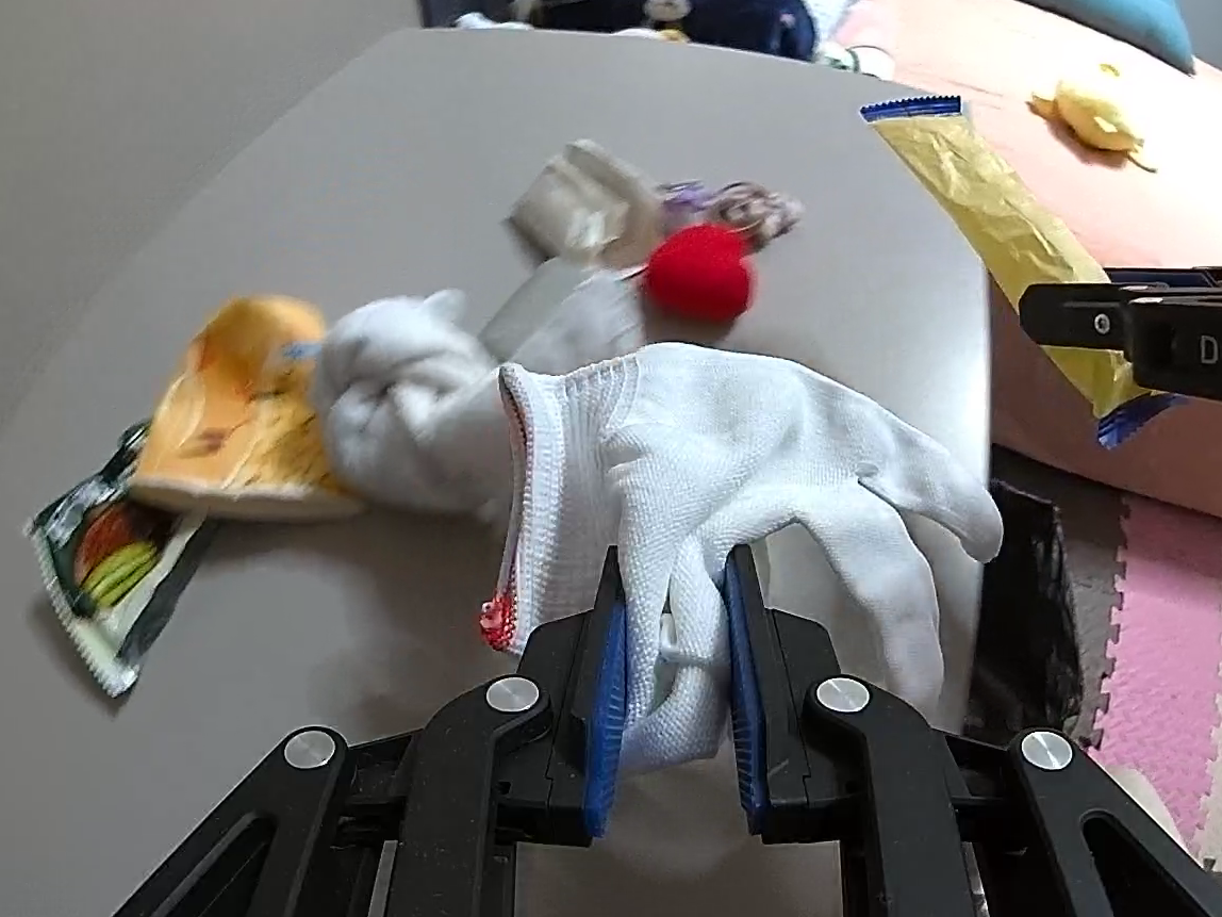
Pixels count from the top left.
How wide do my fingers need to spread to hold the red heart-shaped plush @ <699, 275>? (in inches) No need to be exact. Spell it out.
Two inches.

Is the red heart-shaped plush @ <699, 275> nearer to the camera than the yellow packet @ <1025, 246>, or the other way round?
The yellow packet.

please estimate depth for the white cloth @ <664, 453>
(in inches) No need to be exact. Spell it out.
Five inches.

